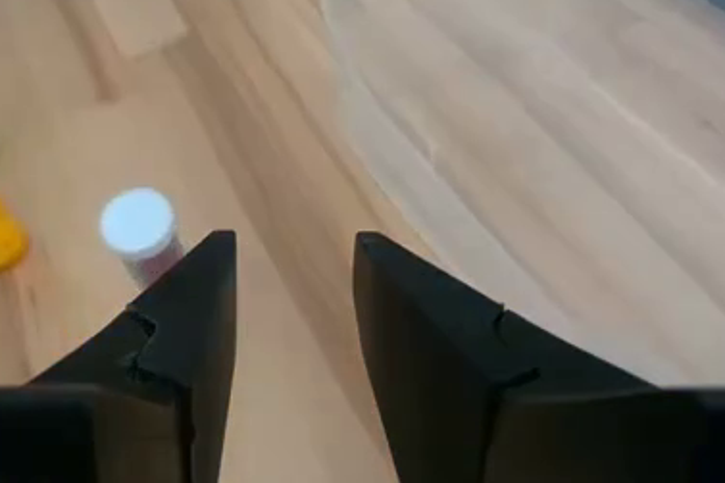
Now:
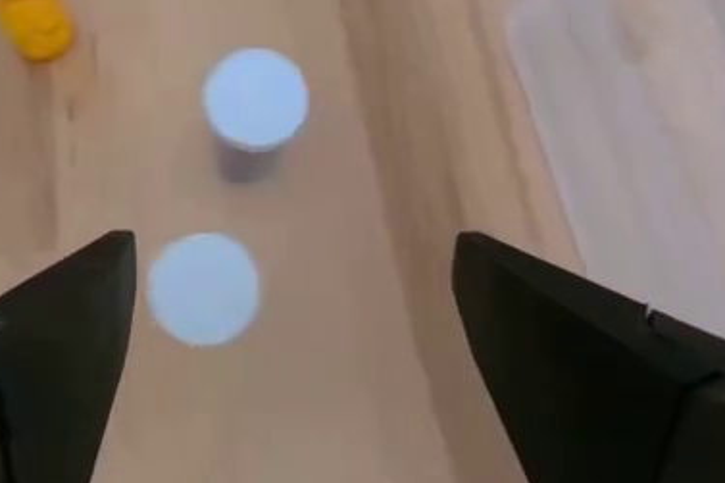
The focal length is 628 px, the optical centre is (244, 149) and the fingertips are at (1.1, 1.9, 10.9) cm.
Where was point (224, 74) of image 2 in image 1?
[111, 209]
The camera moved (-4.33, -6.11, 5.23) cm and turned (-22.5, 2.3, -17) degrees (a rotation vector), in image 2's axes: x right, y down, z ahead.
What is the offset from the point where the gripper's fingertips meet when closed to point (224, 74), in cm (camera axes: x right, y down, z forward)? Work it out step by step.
Match in image 1: (111, 209)
Lens distortion: small
With the camera's turn undone = (111, 209) rotated by (22.5, -2.3, 17) degrees = (102, -90)
Disparity in y = -90 − 74 = -164 px
Pixels from centre = -90 − 149 = -239 px
Depth = (focal length × move down − pixels from centre × move ahead) / disparity = (628 × (-6.11) − (-239) × 5.23) / (-164) = (-3837.08 − (-1249.97)) / (-164) = -2587.11 / (-164) = 15.8 cm
Right of the camera = (x − centre x) × depth / focal length = (224 − 244) × 15.8 / 628 = -0.5 cm
Down from the camera = (y − centre y) × depth / focal length = (74 − 149) × 15.8 / 628 = -1.9 cm
Offset = (right, down, depth) − fingertips = (-0.5, -1.9, 15.8) − (1.1, 1.9, 10.9) = (-1.6, -3.8, 4.9) cm
Between the fingers? no
